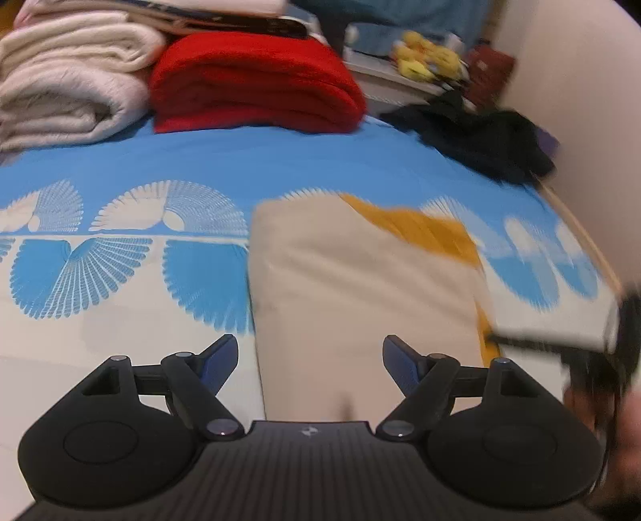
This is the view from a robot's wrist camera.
Who's farther from the camera here, the spot at <525, 145> or the folded red blanket located at <257, 80>?
spot at <525, 145>
How far does the camera sit from the spot at <470, 97> in millimeters? Digits only.
1149
So how far away from us is the spot at <281, 32> in this picture in millimeters? Digits only.
611
